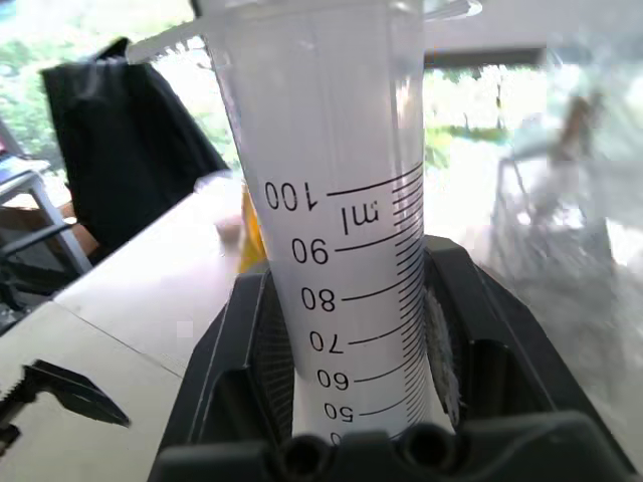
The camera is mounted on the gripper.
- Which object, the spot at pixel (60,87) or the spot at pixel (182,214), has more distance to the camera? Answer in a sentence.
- The more distant is the spot at pixel (60,87).
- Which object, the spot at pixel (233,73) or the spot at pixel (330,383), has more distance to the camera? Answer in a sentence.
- The more distant is the spot at pixel (330,383).
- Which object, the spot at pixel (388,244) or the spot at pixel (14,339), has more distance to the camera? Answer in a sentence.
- The more distant is the spot at pixel (14,339).
